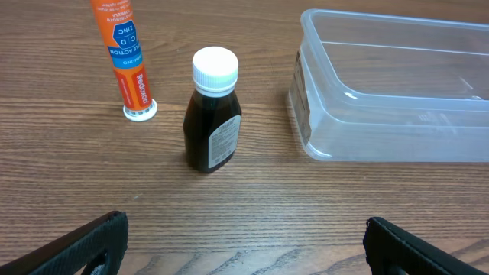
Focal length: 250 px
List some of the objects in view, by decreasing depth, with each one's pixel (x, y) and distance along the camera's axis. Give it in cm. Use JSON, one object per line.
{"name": "clear plastic container", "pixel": [365, 87], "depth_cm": 33.8}
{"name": "dark bottle with white cap", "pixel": [212, 123], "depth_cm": 18.0}
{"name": "orange tablet tube", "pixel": [114, 18], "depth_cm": 17.6}

